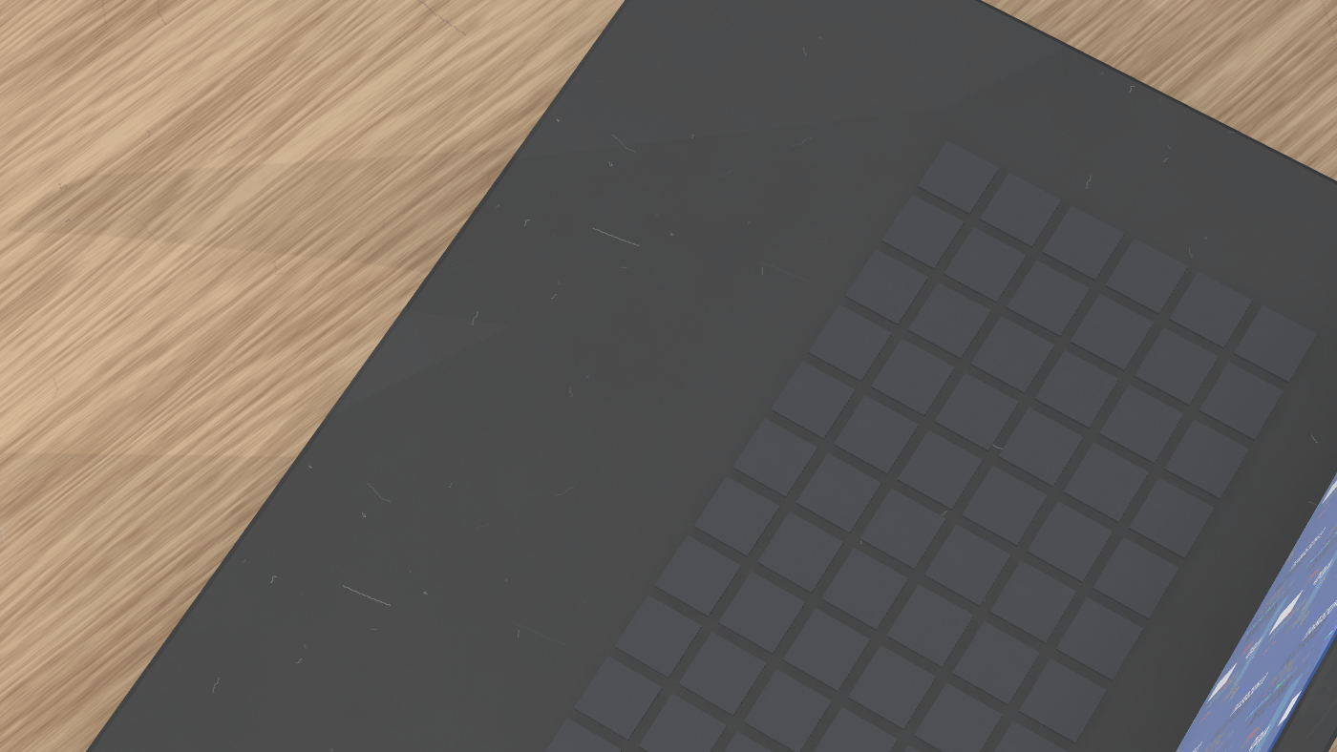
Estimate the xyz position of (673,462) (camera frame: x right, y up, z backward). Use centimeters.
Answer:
(0.1, -2.2, -80.5)

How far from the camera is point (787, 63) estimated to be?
85.2 cm

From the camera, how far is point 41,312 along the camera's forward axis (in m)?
0.84

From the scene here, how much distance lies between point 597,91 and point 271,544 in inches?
6.10

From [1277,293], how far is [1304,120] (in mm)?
61

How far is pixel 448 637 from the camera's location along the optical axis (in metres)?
0.79

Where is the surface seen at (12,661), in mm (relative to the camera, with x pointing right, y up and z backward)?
(-169, -74, -802)

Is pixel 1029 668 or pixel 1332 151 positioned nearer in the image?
pixel 1029 668

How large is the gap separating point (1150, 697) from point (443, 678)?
177 mm

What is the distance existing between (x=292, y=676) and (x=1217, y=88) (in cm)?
30.0

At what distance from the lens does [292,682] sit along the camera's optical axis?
78.4 cm

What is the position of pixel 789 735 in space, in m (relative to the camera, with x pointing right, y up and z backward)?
(0.030, -0.089, -0.774)

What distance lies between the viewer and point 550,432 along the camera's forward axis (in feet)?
2.66

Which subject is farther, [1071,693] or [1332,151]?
[1332,151]

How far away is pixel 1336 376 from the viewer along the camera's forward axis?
0.81 metres

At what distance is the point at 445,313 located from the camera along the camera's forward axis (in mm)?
825

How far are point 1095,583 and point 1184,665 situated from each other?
30 millimetres

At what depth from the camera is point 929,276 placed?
825mm

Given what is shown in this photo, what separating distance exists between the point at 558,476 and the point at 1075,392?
136 millimetres

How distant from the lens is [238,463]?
2.697ft
